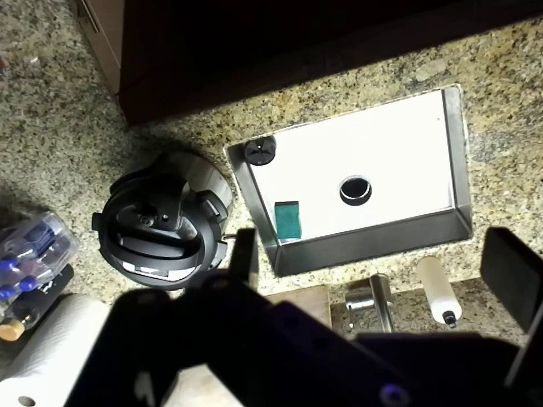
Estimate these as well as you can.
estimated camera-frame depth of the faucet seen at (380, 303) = 786 mm
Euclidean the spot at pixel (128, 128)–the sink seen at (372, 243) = 673 mm
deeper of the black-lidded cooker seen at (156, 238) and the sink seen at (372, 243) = the sink
